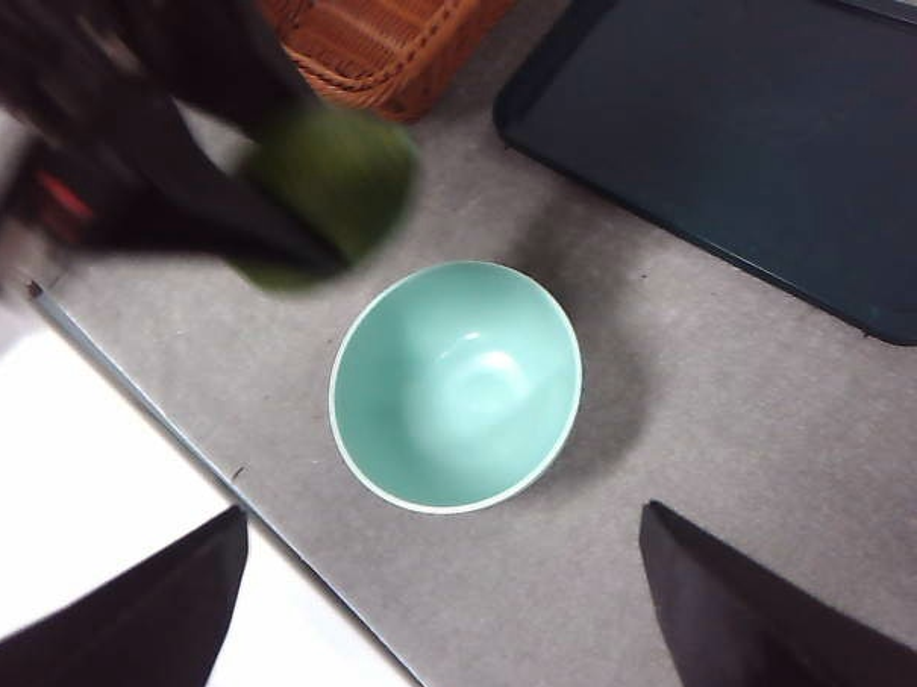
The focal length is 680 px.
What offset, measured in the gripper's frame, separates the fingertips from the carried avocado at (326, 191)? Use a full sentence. The three-part move needed to put the fingertips on the carried avocado at (326, 191) is 3.4 centimeters left, 4.7 centimeters up and 9.3 centimeters forward.
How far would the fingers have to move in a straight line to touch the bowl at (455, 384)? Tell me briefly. The bowl at (455, 384) sits 24.2 centimeters from the gripper's fingertips.
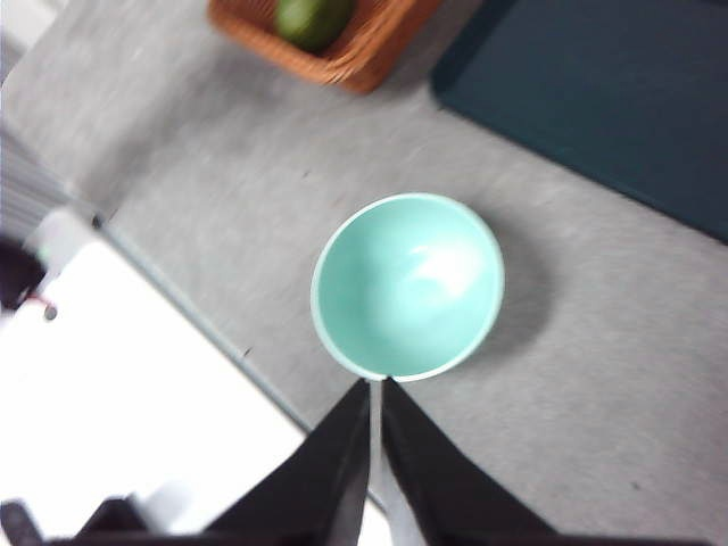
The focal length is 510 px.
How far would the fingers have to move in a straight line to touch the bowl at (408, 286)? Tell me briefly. The bowl at (408, 286) sits 24.3 centimeters from the gripper's fingertips.
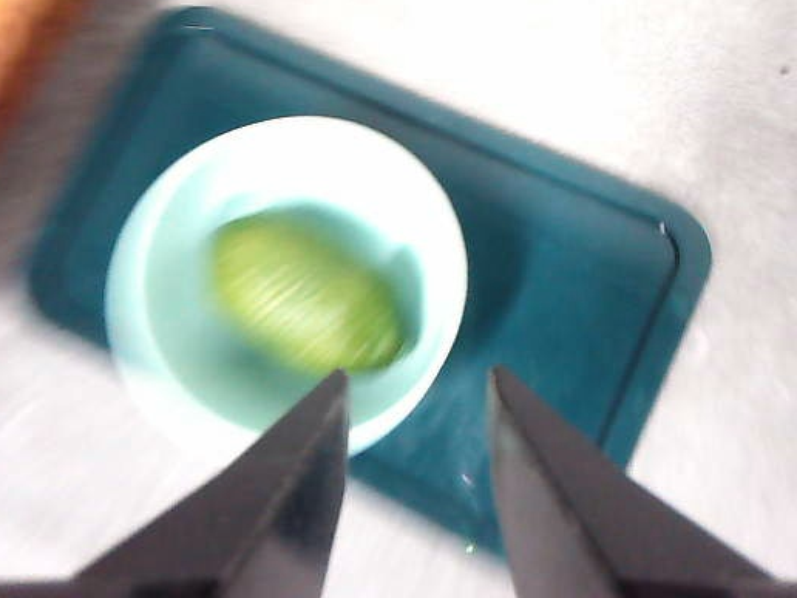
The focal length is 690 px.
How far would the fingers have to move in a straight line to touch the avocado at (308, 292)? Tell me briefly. The avocado at (308, 292) sits 12.6 centimeters from the gripper's fingertips.
